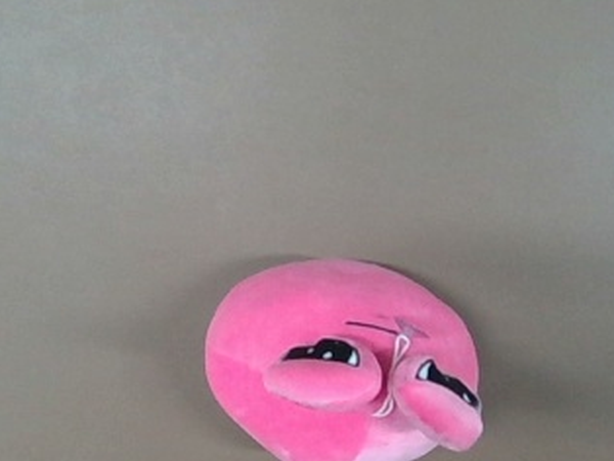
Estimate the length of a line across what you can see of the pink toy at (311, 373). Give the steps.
Physical size ≈ 17.3 cm
Edge pixels: (216, 397), (469, 334)
Apparent size = √((469 - 216)² + (397 - 334)²) = 261 px
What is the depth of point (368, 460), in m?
0.468
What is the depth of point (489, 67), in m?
0.532
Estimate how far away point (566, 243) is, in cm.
56.1
